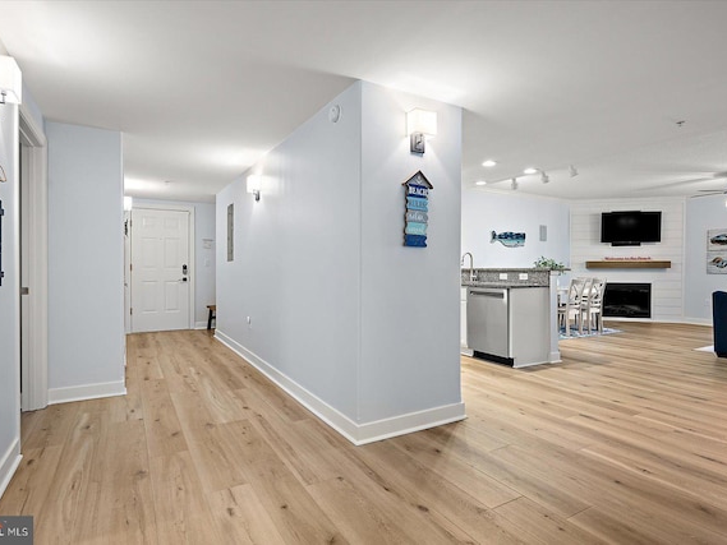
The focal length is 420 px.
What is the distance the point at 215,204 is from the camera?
7.60m

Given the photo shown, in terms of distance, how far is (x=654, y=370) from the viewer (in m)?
4.62

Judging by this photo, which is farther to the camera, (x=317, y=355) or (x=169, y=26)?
(x=317, y=355)

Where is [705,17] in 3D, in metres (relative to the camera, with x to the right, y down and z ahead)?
(1.67, -1.25, 2.11)

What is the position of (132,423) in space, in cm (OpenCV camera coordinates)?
(-167, 109, 301)

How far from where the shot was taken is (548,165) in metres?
5.44

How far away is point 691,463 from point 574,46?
2.44 m

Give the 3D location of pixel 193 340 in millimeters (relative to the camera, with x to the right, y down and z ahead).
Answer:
(-2575, 1024, 6340)

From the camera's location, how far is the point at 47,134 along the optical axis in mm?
3438

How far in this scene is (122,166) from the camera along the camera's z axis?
3.77 m

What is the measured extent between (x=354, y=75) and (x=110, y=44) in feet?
4.52

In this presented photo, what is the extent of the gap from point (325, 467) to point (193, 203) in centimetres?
629

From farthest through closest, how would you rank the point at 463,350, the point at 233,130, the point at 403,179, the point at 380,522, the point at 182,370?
the point at 463,350 > the point at 182,370 > the point at 233,130 > the point at 403,179 > the point at 380,522

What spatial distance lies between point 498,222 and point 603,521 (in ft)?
20.9

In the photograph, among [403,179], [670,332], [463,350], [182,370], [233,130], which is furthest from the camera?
[670,332]

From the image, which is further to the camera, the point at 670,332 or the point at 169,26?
the point at 670,332

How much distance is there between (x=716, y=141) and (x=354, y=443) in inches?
190

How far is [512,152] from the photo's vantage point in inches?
187

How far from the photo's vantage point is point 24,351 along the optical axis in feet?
10.8

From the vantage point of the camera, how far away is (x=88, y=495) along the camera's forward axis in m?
2.04

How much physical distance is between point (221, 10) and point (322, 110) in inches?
50.3

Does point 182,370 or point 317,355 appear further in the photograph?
point 182,370

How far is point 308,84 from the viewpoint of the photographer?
2.80 m
